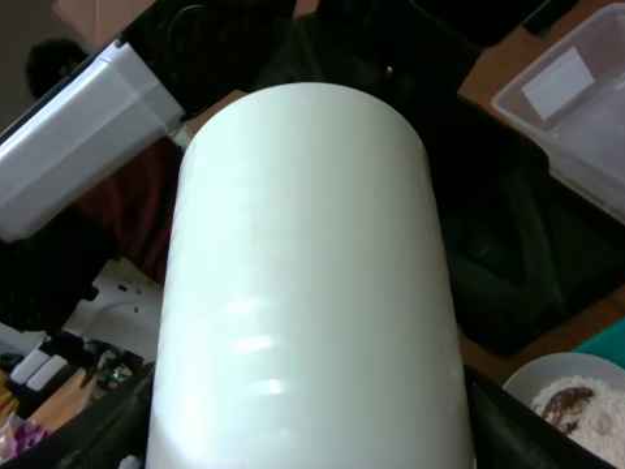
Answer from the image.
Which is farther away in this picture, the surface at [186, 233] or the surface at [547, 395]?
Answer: surface at [547, 395]
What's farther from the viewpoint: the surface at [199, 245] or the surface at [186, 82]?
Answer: surface at [186, 82]
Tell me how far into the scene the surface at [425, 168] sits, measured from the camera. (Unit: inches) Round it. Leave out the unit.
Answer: 4
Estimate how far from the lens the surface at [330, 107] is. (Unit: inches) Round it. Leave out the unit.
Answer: 4
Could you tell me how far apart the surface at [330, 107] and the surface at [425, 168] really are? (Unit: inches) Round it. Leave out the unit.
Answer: 1
